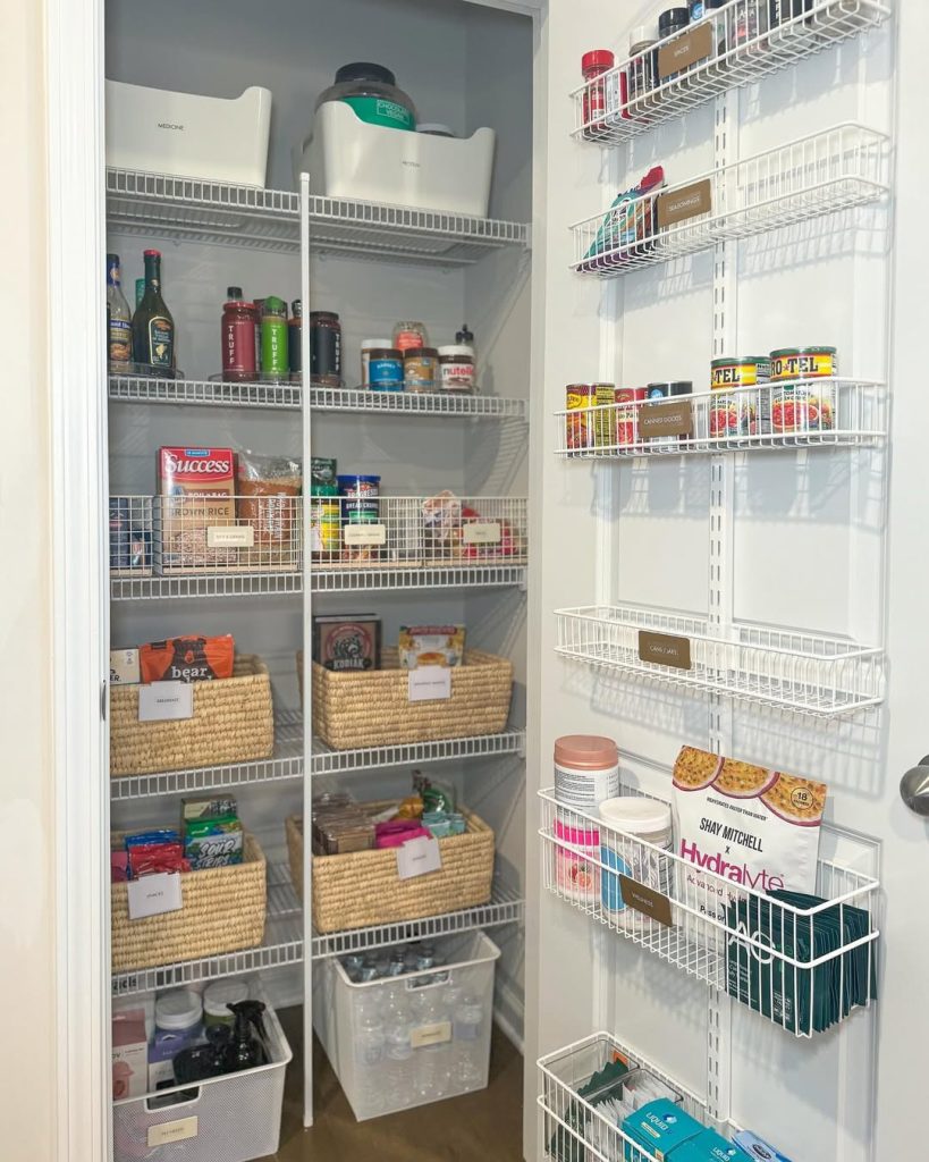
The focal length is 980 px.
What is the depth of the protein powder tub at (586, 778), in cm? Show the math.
Endpoints: (586, 734), (586, 812)
Real size ≈ 12.6 cm
Apparent size = 812 - 734 = 78 px
Depth = focal length · real size / apparent size = 980 · 12.6 / 78 = 158.3 cm
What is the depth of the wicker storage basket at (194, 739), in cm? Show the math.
Endpoints: (109, 728), (273, 704)
Real size ≈ 36.1 cm
Apparent size = √((273 - 109)² + (728 - 704)²) = 166 px
Depth = focal length · real size / apparent size = 980 · 36.1 / 166 = 213.1 cm
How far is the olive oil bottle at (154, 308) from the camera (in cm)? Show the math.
Endpoints: (151, 249), (154, 377)
Real size ≈ 28.5 cm
Apparent size = √((154 - 151)² + (377 - 249)²) = 128 px
Depth = focal length · real size / apparent size = 980 · 28.5 / 128 = 218.2 cm
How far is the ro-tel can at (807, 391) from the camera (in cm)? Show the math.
Endpoints: (803, 348), (803, 434)
Real size ≈ 10.4 cm
Apparent size = 434 - 348 = 86 px
Depth = focal length · real size / apparent size = 980 · 10.4 / 86 = 118.5 cm
